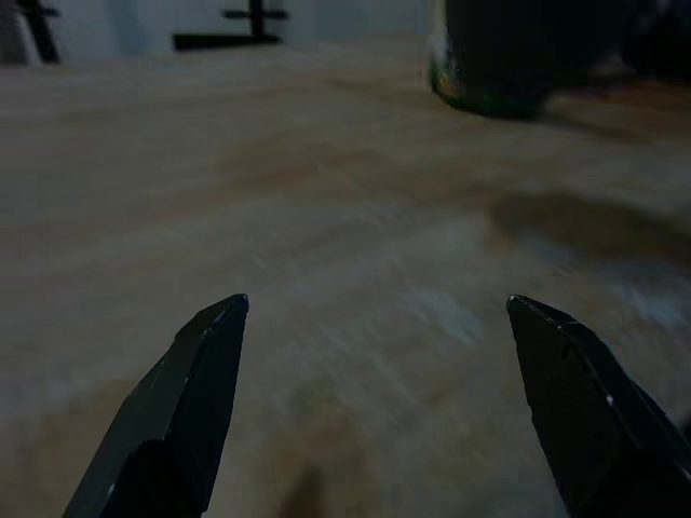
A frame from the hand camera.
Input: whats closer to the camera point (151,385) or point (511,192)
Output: point (151,385)
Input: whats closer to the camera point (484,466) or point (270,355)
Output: point (484,466)
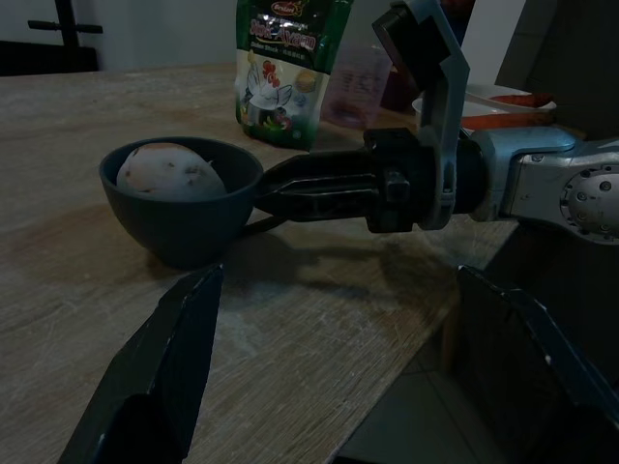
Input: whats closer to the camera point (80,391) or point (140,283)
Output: point (80,391)
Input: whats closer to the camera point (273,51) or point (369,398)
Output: point (369,398)
